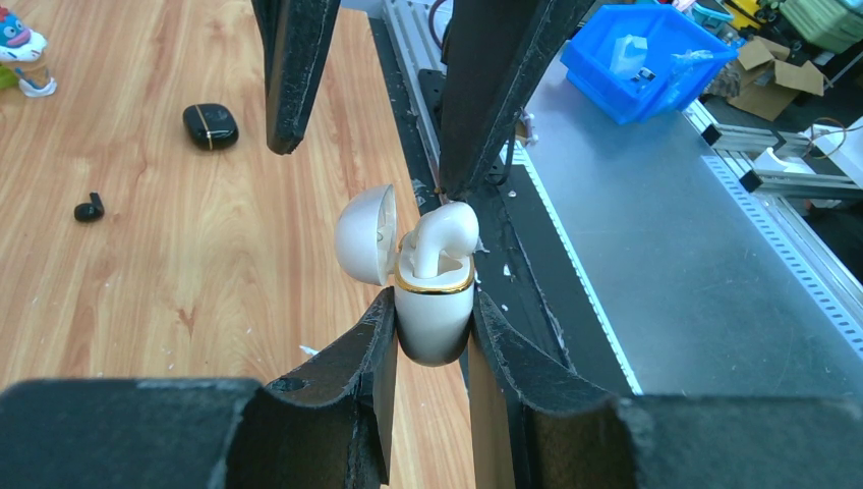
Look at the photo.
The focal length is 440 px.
Operator: width of the shut black case located at (x=211, y=124)?
Robot: 4.2 centimeters.
Operator: Who is nearer to the camera, the white earbud located at (x=447, y=232) or the shut black case located at (x=211, y=124)?
Robot: The white earbud.
Operator: Can you see whether the black earbud located at (x=88, y=209) or the white charging case located at (x=434, y=321) is farther from the camera?
Robot: The black earbud.
